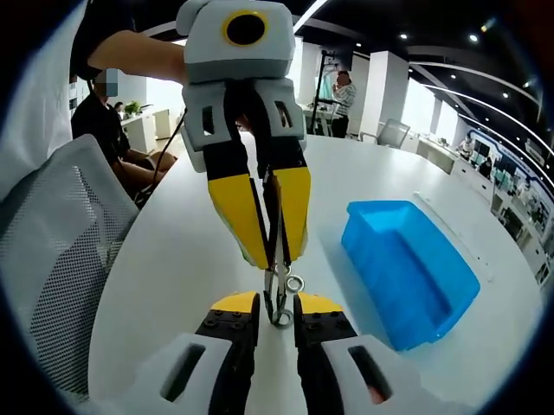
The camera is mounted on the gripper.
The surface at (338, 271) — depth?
It's roughly 18.0 cm from the lens.
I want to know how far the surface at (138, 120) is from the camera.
That's 212.6 cm.
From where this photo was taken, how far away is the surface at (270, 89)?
Looks like 10.9 cm.
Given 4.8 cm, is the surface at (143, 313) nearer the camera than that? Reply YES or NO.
NO
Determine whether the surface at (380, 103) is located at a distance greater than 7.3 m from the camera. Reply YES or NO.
NO
